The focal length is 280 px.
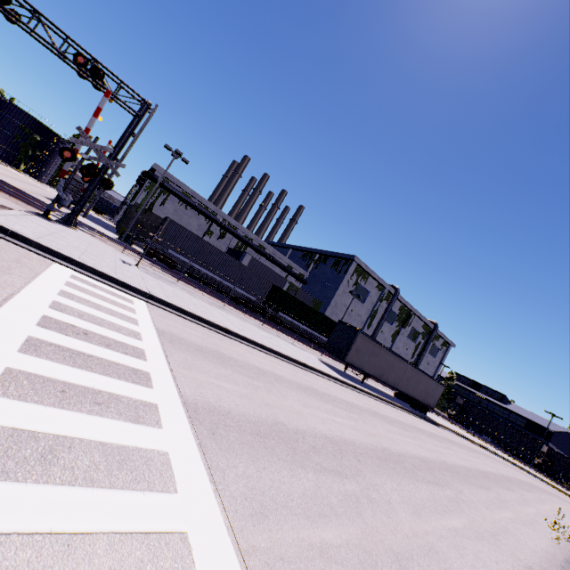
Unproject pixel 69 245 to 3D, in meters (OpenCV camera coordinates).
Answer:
(-8.54, -1.57, 11.32)

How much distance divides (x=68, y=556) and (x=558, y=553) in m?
13.3

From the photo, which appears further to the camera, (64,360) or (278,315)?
(278,315)

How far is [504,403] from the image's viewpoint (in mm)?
62594

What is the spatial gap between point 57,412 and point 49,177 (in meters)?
97.1

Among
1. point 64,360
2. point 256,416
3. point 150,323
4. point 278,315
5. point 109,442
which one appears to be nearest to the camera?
point 109,442

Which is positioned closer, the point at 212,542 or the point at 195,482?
the point at 212,542

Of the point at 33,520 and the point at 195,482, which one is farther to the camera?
the point at 195,482

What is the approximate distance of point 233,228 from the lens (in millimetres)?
45875

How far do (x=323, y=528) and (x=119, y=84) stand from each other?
71.2ft

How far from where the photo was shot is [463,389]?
65250 mm

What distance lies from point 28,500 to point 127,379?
2.50 meters

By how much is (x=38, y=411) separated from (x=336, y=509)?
4.13 meters

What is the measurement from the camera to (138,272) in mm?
14641

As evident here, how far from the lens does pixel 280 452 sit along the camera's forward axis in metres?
5.01

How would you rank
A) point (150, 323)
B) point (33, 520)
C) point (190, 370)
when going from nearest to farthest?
point (33, 520) < point (190, 370) < point (150, 323)

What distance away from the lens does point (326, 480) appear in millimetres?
4977

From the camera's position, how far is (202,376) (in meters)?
6.47

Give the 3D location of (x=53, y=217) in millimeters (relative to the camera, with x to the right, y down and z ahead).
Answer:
(-13710, -3989, 16906)

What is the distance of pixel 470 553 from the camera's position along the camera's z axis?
5340mm

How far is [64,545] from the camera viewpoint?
2.00 metres

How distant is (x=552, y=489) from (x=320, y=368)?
34.6 metres

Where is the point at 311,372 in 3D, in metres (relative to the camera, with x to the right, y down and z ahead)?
(1.47, 4.92, 15.97)
